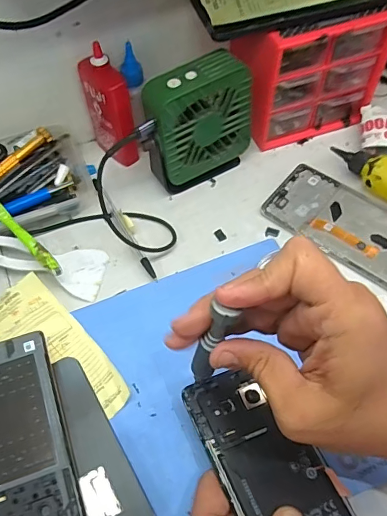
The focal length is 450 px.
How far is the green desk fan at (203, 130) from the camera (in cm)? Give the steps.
Opposite edges: (196, 58), (196, 185)
Actual span ≈ 12.3 cm
Span in the image = 185 - 58 = 127 px
Depth = focal length * actual span / span in the image = 450 * 12.3 / 127 = 43.6 cm
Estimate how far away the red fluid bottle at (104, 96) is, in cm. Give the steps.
Opposite edges: (94, 41), (127, 166)
Actual span ≈ 13.2 cm
Span in the image = sqrt((127 - 94)^2 + (166 - 41)^2) = 129 px
Depth = focal length * actual span / span in the image = 450 * 13.2 / 129 = 46.0 cm
